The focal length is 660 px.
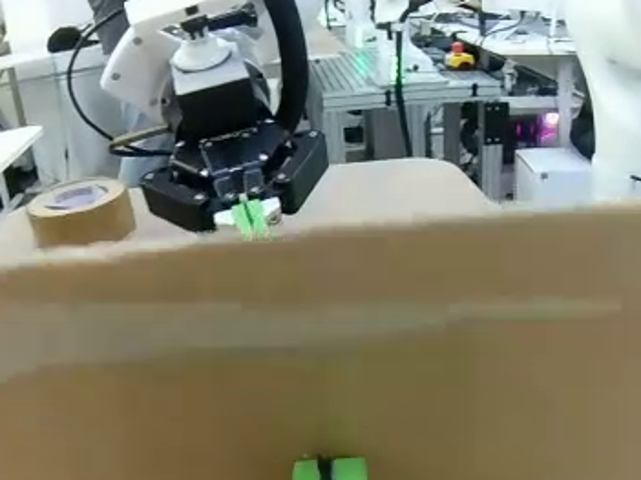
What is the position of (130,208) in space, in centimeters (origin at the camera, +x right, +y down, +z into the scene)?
(-21.3, -3.7, 72.6)

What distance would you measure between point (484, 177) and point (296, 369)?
2.30 metres

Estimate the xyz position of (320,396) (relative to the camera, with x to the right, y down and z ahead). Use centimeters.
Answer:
(0.0, 3.4, 13.9)

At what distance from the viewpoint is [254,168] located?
412 millimetres

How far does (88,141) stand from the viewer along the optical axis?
371.5cm

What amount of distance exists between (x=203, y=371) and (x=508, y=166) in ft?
7.54

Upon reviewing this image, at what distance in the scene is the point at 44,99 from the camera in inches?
133.00

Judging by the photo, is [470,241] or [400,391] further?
[400,391]

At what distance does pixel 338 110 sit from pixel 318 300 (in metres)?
2.06

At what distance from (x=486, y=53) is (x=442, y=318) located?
234.1 centimetres

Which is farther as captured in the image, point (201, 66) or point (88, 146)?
point (88, 146)

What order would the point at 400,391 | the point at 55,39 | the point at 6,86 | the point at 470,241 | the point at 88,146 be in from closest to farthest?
the point at 470,241 < the point at 400,391 < the point at 55,39 < the point at 6,86 < the point at 88,146

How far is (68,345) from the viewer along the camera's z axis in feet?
0.39

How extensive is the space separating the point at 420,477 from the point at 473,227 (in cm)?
7.4

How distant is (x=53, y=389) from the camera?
0.405ft

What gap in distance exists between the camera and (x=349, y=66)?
2.44 m

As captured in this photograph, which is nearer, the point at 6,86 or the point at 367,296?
the point at 367,296

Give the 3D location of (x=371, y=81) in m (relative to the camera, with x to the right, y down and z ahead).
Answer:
(0.177, -0.539, 2.201)

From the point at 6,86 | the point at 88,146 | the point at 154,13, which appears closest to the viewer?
the point at 154,13

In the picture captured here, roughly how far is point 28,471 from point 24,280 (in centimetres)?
5.3

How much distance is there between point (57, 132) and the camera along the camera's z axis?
3488 millimetres

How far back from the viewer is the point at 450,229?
0.380 feet

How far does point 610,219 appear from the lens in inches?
4.65
